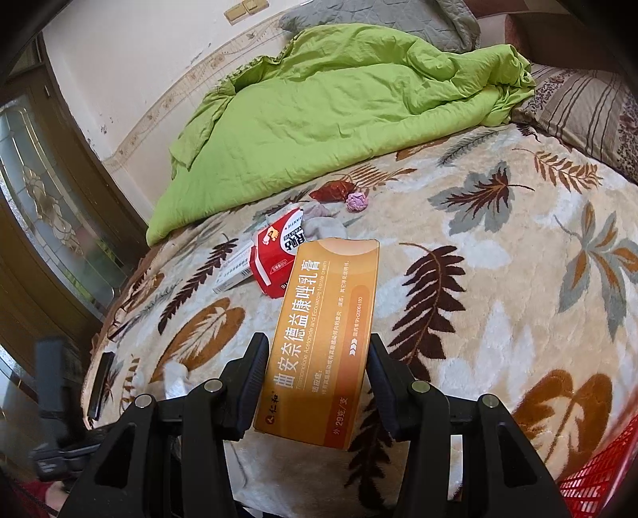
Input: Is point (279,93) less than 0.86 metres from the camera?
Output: yes
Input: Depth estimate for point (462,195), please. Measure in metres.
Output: approx. 0.260 metres
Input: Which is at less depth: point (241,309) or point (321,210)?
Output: point (241,309)
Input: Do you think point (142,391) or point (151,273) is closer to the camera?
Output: point (142,391)
